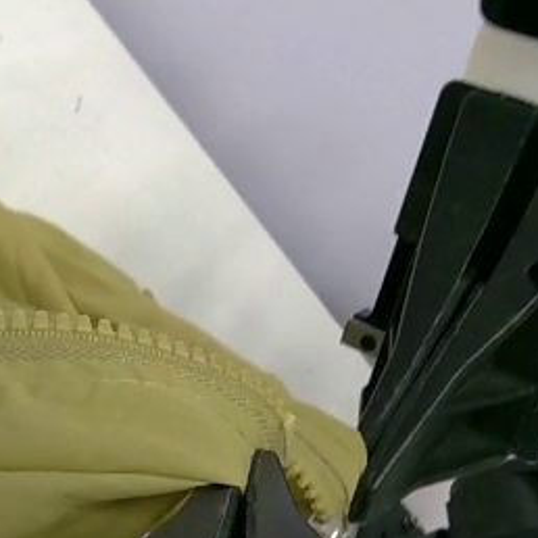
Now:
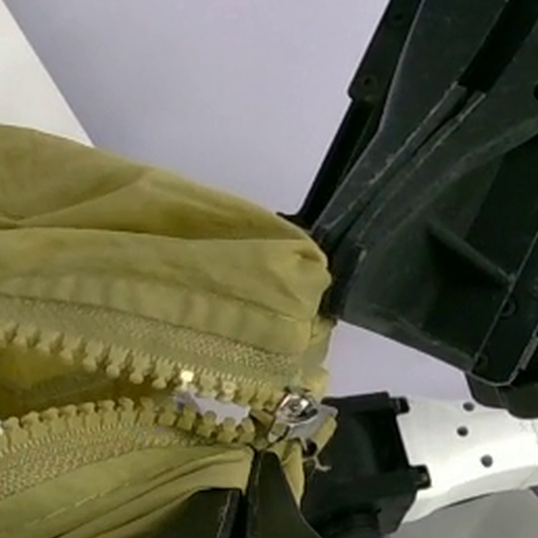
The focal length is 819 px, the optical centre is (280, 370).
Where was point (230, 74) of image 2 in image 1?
[399, 170]
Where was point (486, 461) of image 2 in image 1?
out of view
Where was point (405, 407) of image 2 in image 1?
out of view
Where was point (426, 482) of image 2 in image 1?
out of view
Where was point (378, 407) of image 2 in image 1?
out of view
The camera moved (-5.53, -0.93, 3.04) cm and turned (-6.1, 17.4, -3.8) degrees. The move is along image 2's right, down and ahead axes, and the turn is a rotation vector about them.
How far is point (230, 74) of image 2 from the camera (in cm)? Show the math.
In image 1: (399, 170)
Lens distortion: small
With the camera's turn undone = (399, 170) rotated by (6.1, -17.4, 3.8) degrees = (165, 75)
Disparity in x = 165 - 230 = -65 px
Pixels from centre = 165 - 280 = -115 px
Depth = (focal length × move right - pixels from centre × move ahead) / disparity = (819 × (-5.53) - (-115) × 3.04) / (-65) = (-4529.07 - (-349.6)) / (-65) = -4179.47 / (-65) = 64.3 cm
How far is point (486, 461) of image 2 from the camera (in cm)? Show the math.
In image 1: out of view, so can't triangulate
Depth by eye ≈ 47.3 cm
